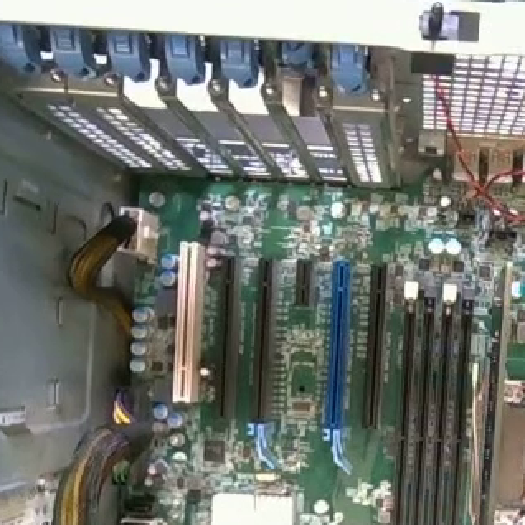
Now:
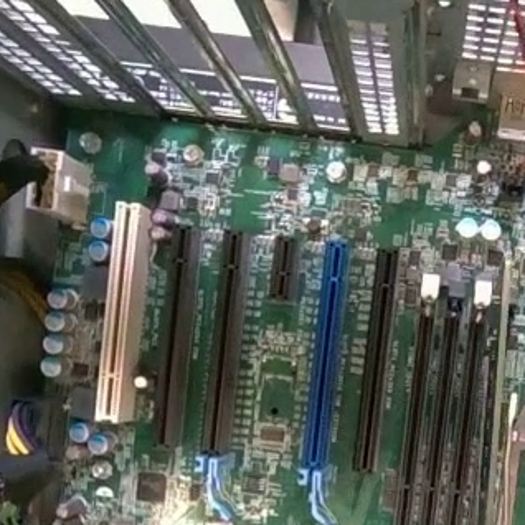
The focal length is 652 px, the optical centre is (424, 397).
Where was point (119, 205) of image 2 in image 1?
[183, 244]
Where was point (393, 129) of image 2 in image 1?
[378, 178]
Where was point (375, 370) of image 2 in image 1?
[375, 354]
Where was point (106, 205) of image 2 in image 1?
[170, 244]
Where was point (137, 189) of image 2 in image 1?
[192, 230]
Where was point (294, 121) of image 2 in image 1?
[305, 174]
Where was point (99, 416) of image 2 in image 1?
[176, 398]
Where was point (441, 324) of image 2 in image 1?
[421, 318]
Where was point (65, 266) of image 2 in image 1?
[142, 291]
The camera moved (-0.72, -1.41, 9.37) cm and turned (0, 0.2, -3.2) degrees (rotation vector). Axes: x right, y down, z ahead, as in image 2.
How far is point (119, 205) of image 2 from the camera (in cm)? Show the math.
In image 1: (183, 244)
Lens distortion: small
With the camera's turn undone = (183, 244) rotated by (0, -0.2, 3.2) degrees = (189, 231)
Shift in x = 189 - 119 = 70 px
Pixels from centre = 189 - 424 = -235 px
Depth = (focal length × move right - pixels from centre × move ahead) / shift = (652 × (-0.72) - (-235) × 9.37) / 70 = (-469.44 - (-2201.95)) / 70 = 1732.51 / 70 = 24.8 cm
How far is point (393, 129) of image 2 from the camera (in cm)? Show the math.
In image 1: (378, 178)
Lens distortion: small
With the camera's turn undone = (378, 178) rotated by (0, -0.2, 3.2) degrees = (388, 176)
Shift in y = 176 - 129 = 47 px
Pixels from centre = 176 - 397 = -221 px
Depth = (focal length × move down - pixels from centre × move ahead) / shift = (652 × (-1.41) - (-221) × 9.37) / 47 = (-919.32 - (-2070.77)) / 47 = 1151.45 / 47 = 24.5 cm
